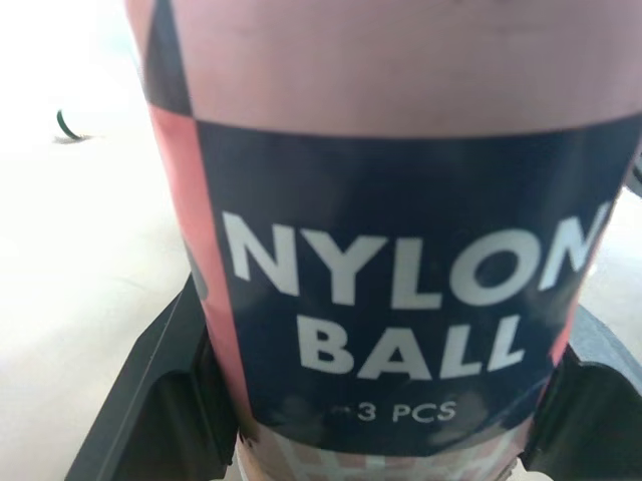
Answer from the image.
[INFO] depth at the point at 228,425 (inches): 2.6
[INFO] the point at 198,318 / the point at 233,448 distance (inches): 1.0
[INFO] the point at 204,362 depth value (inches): 2.3
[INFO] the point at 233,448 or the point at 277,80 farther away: point at 233,448
